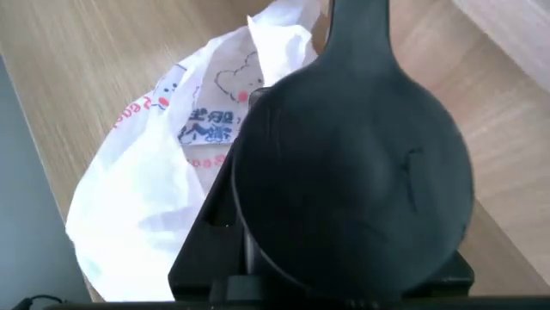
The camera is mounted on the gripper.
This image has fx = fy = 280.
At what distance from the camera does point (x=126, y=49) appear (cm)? 35.5 centimetres
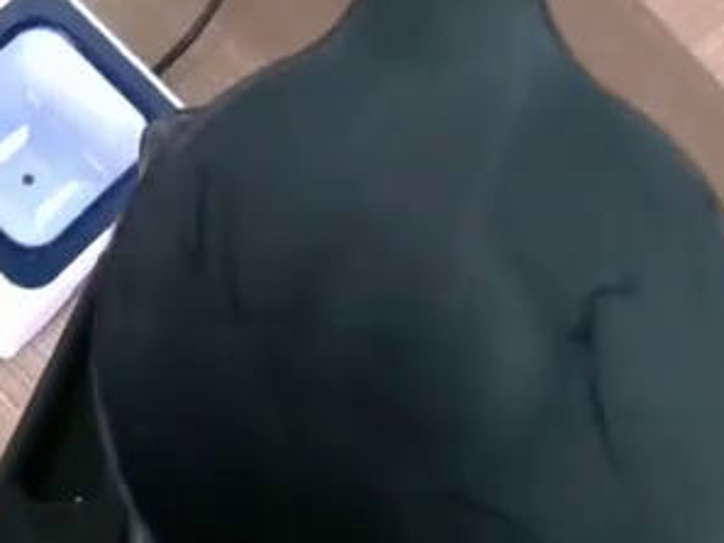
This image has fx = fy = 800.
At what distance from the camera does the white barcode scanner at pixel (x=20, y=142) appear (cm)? 30.6 centimetres
